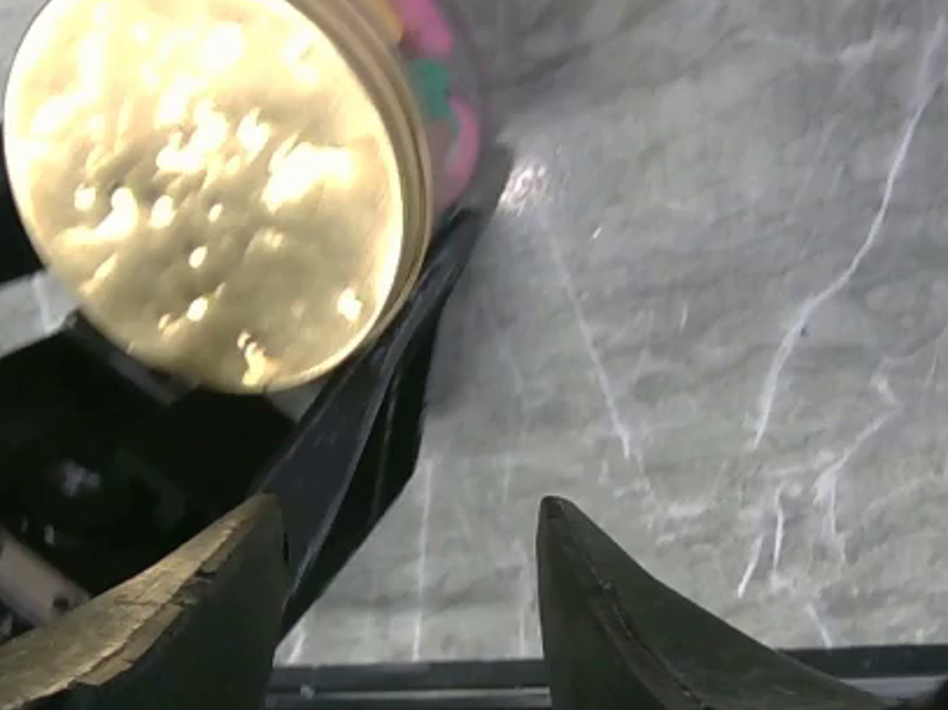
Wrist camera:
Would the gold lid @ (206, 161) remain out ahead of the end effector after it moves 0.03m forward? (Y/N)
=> Y
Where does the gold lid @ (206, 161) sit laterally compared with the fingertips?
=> 3.7cm to the left
